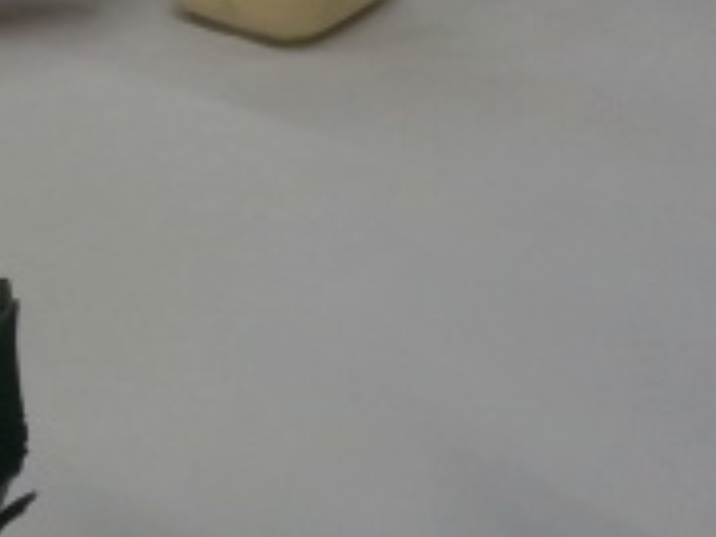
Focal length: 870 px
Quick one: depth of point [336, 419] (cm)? 19.2 centimetres
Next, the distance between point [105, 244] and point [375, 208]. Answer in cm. 7.8 centimetres
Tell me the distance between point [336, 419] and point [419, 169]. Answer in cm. 10.5 centimetres
